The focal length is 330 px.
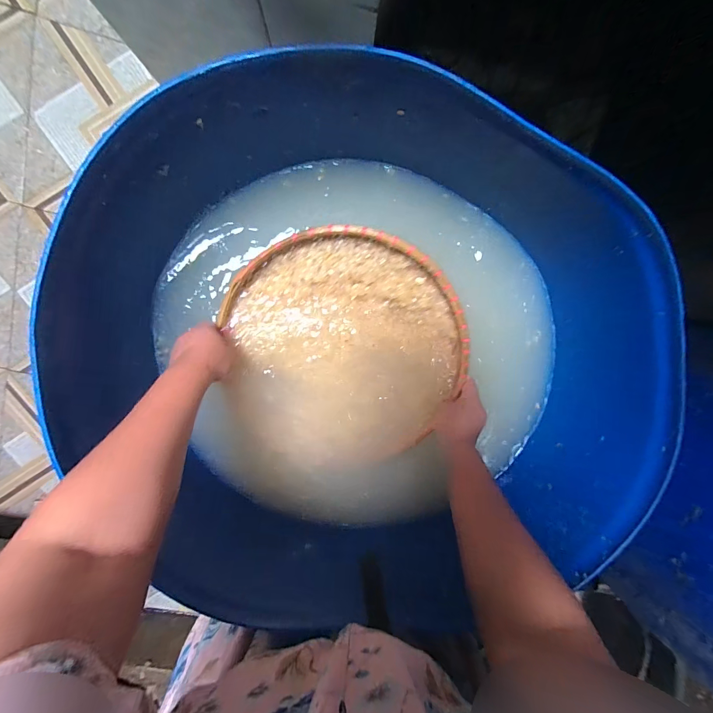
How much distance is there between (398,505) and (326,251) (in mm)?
382

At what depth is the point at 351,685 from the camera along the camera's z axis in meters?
0.209

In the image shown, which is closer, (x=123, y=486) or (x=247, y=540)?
(x=123, y=486)

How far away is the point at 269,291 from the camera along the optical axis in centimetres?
47.4

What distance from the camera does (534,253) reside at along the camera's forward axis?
48.8 centimetres

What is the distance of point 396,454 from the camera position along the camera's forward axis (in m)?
0.523

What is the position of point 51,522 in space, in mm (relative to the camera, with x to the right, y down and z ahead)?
(-204, 111, 224)

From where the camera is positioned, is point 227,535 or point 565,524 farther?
point 227,535

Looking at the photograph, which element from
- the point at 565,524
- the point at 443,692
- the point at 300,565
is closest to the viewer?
the point at 443,692

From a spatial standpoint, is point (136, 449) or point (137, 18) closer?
point (136, 449)

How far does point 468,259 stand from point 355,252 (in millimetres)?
178

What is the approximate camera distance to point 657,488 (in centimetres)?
35.4

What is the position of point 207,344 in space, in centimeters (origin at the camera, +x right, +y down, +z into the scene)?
(-18.2, -1.5, 40.9)

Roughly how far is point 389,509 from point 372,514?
0.084 feet

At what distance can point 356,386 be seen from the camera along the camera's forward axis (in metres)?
0.502

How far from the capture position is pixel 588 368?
1.493 ft

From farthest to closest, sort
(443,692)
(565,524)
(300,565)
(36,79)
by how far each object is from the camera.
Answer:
(36,79) > (300,565) > (565,524) > (443,692)

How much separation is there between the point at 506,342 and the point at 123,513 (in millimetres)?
508

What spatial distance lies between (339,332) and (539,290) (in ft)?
0.997

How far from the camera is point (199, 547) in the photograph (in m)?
0.478

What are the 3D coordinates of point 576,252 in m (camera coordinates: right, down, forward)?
(0.273, -0.129, 0.416)

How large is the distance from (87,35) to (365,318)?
3.044 feet

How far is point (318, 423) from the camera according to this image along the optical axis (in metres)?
0.511
